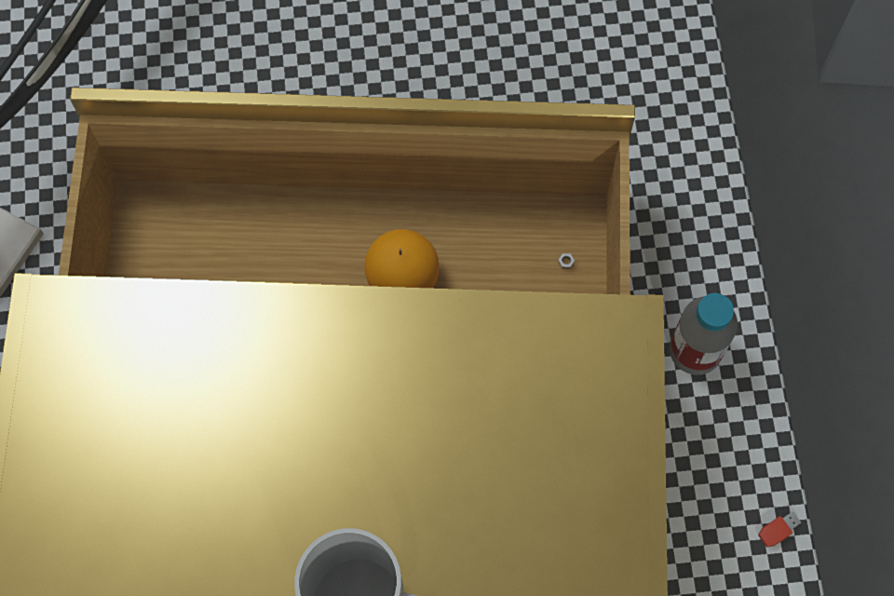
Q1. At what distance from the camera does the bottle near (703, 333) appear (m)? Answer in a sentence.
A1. It's 1.26 m away.

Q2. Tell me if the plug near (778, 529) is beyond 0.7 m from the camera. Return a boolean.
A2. true

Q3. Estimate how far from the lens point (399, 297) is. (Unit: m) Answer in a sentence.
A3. The depth is 1.18 m.

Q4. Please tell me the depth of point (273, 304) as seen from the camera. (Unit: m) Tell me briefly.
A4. Close to 1.17 m.

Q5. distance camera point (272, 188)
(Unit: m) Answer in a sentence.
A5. It's about 1.39 m away.

